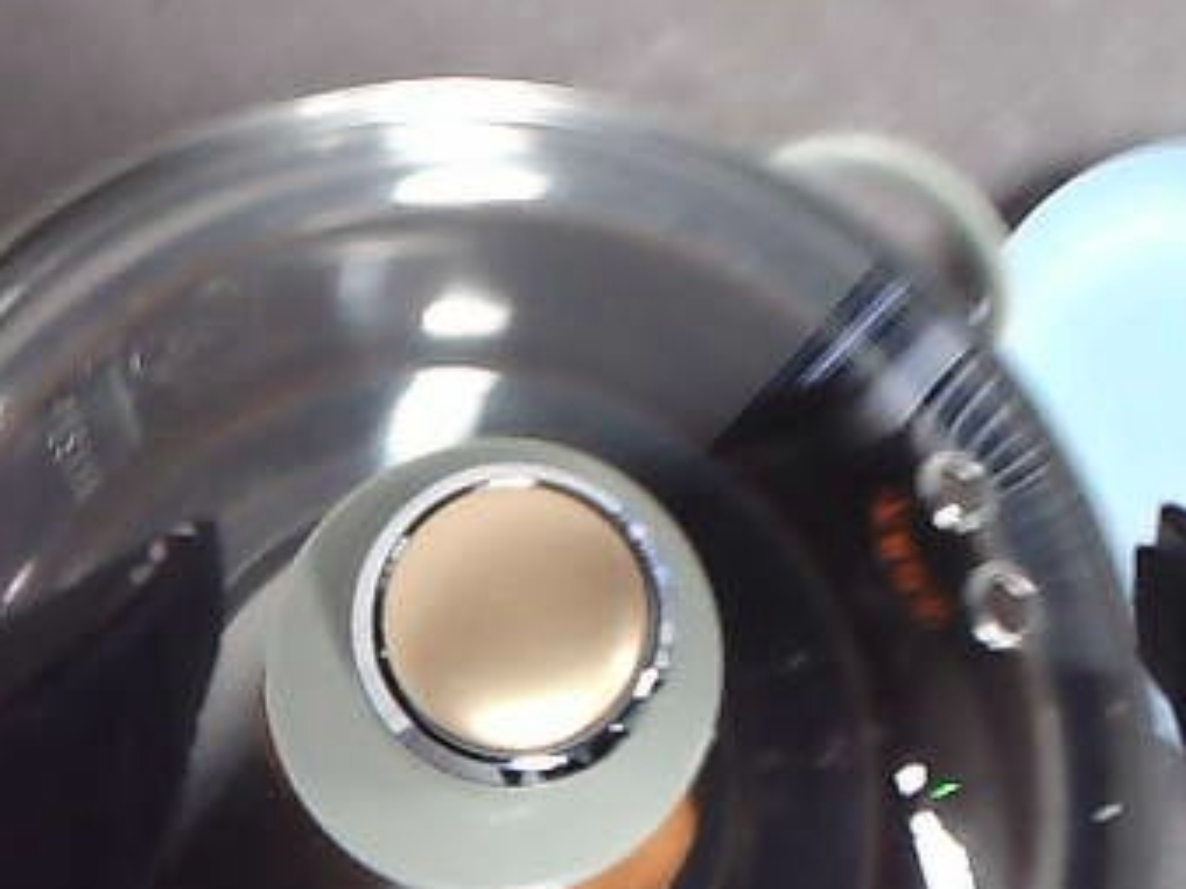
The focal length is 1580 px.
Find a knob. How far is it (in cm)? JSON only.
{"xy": [523, 628], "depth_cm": 22.9}
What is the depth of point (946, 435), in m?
0.319
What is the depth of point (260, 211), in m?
0.316
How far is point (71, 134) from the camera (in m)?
0.454
